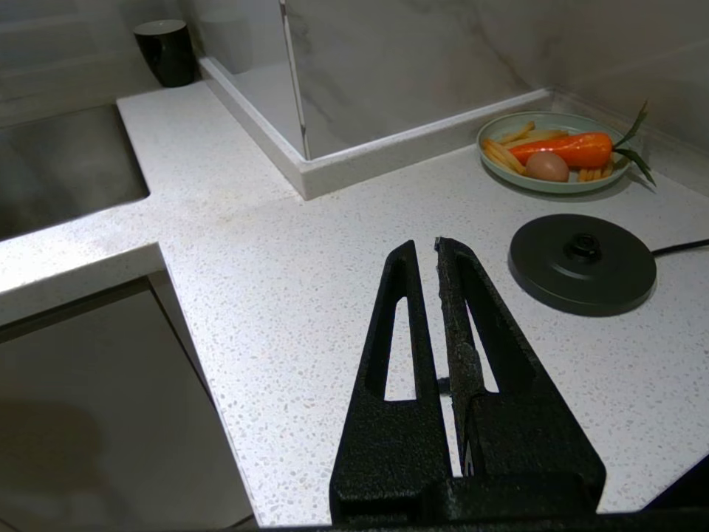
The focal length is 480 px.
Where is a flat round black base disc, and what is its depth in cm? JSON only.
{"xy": [581, 264], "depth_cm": 45.4}
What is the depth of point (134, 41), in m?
0.90
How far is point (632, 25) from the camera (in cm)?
56.4
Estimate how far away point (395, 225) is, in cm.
53.7
